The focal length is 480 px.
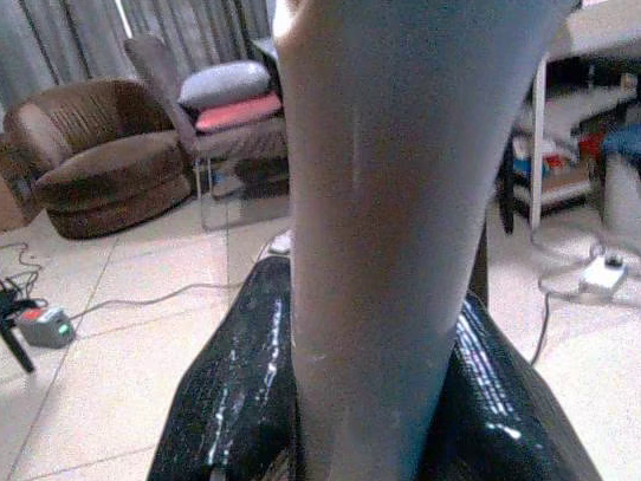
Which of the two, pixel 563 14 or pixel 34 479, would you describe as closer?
pixel 563 14

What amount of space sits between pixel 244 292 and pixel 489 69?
1.83 inches

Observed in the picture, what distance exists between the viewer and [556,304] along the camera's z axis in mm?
1166

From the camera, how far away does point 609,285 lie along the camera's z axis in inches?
45.17

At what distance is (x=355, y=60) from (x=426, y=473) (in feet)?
0.184

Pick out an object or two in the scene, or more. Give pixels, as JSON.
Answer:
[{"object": "handle", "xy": [401, 188]}]

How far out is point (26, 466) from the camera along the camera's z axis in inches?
40.06

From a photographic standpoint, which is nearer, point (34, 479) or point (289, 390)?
point (289, 390)

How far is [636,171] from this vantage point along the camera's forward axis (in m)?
1.237

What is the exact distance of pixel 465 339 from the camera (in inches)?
2.61

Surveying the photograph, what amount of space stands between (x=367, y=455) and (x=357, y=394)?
0.46 inches

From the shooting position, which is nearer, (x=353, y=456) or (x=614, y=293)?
(x=353, y=456)

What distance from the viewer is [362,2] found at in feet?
0.136

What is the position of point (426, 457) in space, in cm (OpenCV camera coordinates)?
(1.5, 3.0, 6.7)

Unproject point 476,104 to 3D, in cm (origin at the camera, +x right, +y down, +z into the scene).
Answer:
(1.5, -1.3, 4.7)

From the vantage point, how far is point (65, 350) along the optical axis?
1.357m

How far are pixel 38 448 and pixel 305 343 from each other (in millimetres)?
1265

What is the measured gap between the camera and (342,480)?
0.217ft
